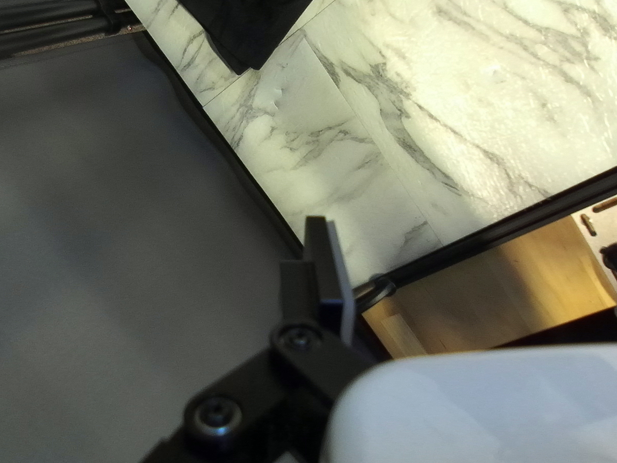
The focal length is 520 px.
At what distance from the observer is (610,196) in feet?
1.947

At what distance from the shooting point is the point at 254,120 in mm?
653

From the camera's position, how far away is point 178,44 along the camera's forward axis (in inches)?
25.03

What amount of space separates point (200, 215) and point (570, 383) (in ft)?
1.792

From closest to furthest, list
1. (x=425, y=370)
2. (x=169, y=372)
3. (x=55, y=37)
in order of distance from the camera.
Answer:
(x=425, y=370) < (x=169, y=372) < (x=55, y=37)

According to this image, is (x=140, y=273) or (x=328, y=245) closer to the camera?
(x=328, y=245)

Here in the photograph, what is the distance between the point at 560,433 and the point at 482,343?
68.4 cm

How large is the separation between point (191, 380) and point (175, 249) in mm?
138

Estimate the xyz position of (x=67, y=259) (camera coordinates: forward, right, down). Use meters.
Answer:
(0.440, -0.206, 0.024)

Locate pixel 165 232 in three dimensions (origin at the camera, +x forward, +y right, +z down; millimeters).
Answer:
(545, -149, 1)

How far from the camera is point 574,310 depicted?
2.187 feet

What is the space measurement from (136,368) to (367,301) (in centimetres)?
33.9

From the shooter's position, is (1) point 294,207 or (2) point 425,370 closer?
(2) point 425,370

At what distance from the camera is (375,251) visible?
68.9cm

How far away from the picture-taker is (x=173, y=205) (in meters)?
0.574

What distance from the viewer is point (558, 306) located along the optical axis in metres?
0.670

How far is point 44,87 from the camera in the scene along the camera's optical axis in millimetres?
510

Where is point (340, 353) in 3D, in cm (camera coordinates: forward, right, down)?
(10.2, 0.6, 2.3)

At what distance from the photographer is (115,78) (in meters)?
0.595

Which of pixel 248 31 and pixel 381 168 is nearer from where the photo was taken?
pixel 248 31

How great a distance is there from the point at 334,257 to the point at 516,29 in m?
0.508

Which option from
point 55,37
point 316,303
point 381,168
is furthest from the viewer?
point 381,168

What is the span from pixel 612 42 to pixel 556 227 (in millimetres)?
197
